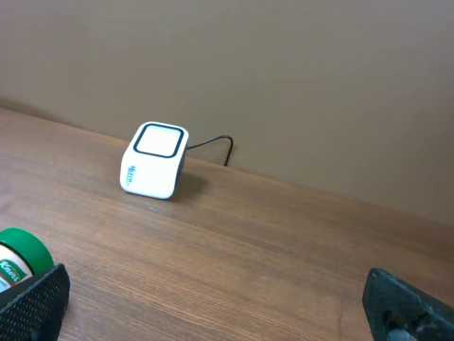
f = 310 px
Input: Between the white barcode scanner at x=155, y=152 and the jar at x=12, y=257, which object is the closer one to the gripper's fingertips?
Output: the jar
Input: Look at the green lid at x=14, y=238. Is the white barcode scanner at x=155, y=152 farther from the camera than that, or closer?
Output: farther
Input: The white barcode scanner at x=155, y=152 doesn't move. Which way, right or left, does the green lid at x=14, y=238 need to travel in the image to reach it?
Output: right
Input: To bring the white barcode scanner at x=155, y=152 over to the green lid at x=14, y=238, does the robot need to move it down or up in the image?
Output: down
